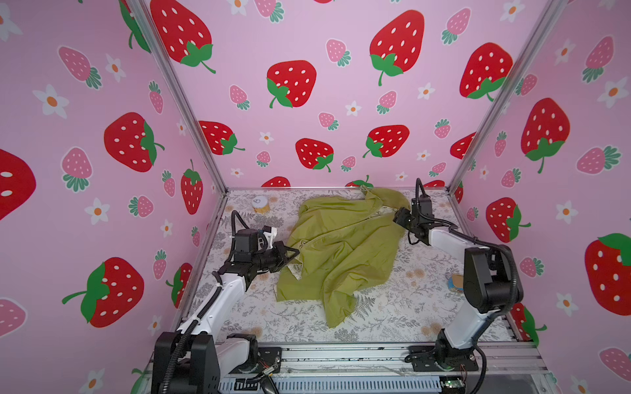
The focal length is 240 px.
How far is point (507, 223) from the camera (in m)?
0.893
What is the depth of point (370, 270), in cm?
93.7
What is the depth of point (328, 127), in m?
1.025
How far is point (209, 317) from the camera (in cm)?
46.6
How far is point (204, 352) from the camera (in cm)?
40.6
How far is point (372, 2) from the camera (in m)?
0.711
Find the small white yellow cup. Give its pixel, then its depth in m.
(260, 205), 1.106 m
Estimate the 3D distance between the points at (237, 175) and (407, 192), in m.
0.871
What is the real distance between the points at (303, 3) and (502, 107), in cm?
80.1
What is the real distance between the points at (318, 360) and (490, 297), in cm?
54.7
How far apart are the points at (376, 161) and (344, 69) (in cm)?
43.8
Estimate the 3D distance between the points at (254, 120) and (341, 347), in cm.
91.8
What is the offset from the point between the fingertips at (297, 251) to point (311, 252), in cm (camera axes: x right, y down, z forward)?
4.3, 1.1, 4.6
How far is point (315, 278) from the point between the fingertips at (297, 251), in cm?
14.7
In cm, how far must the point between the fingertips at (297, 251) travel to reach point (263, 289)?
22.4
